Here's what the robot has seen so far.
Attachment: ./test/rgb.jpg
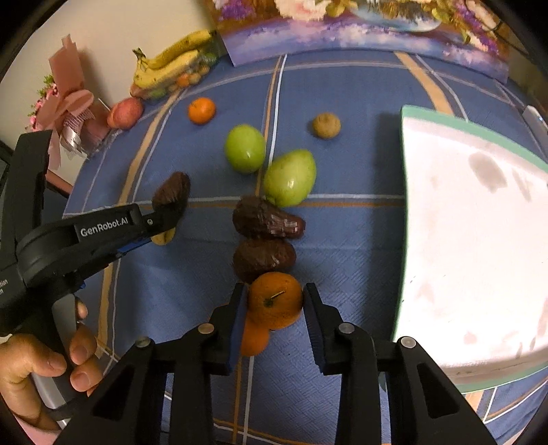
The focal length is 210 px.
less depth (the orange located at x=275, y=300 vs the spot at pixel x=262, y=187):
the orange located at x=275, y=300
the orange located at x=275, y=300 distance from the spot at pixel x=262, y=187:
0.11 m
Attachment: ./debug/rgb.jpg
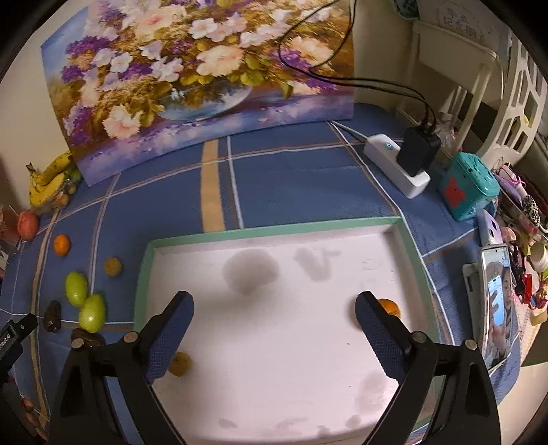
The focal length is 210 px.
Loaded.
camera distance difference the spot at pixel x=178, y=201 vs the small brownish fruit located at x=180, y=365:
0.12 m
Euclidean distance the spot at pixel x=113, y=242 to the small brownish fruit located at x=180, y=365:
0.21 m
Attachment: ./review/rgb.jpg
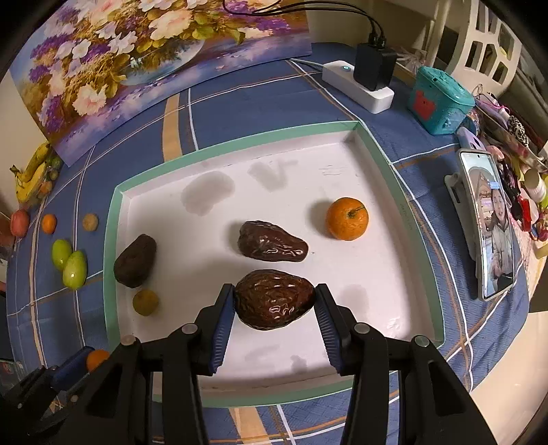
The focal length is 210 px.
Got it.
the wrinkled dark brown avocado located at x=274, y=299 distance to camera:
0.10 m
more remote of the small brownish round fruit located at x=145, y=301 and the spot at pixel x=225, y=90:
the spot at pixel x=225, y=90
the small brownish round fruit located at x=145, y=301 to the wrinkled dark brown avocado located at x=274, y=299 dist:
0.13 m
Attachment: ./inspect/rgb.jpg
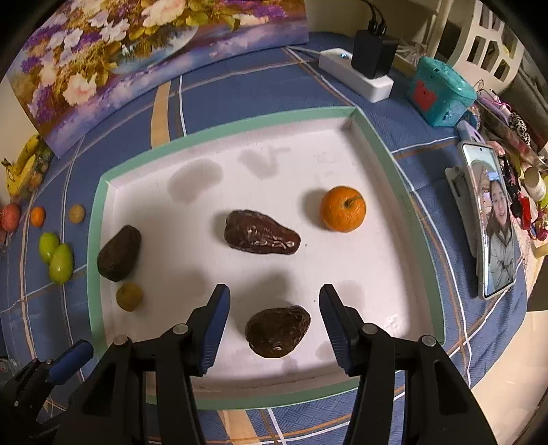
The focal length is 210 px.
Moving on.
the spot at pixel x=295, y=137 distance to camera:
0.20 m
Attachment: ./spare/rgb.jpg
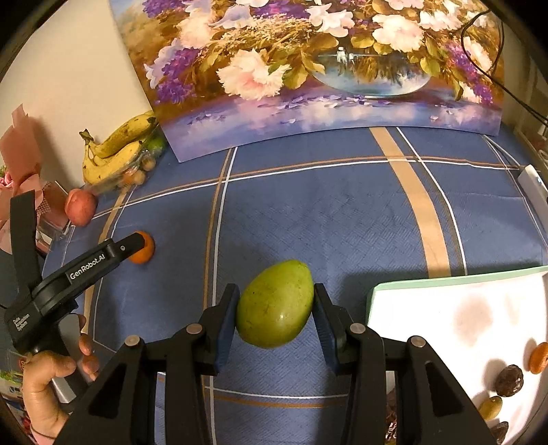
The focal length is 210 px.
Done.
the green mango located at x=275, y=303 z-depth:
0.09 m
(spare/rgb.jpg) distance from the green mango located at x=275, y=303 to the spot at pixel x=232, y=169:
0.20 m
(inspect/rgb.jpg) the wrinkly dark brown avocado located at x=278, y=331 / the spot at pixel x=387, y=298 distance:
0.09 m
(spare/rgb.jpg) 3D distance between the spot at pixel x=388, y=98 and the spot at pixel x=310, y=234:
0.22 m
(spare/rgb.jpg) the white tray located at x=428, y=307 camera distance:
0.13 m
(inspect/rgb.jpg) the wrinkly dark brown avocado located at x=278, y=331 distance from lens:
0.12 m
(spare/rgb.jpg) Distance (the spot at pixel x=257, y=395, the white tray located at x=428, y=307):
0.16 m
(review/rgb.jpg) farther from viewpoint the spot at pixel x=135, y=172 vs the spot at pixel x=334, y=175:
the spot at pixel x=135, y=172
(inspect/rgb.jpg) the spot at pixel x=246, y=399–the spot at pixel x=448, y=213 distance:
0.25 m
